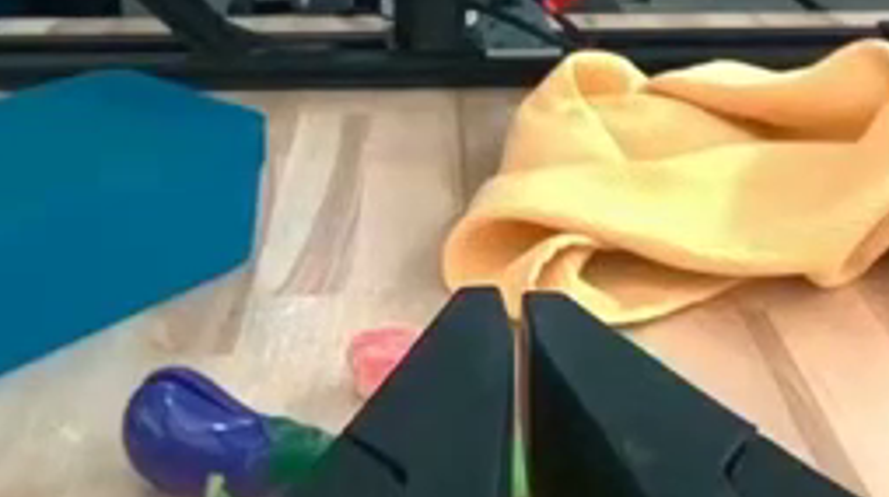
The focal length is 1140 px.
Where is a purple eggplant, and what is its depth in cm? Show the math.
Location: (194, 432)
Opposite edges: (193, 496), (236, 405)
Size in pixels = sqrt((236 - 193)^2 + (496 - 405)^2) = 101 px
True size: about 3.1 cm
Distance = focal length * true size / size in pixels = 1140 * 3.1 / 101 = 35.0 cm
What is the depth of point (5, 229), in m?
0.41
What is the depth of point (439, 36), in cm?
75.3
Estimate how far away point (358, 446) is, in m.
0.07
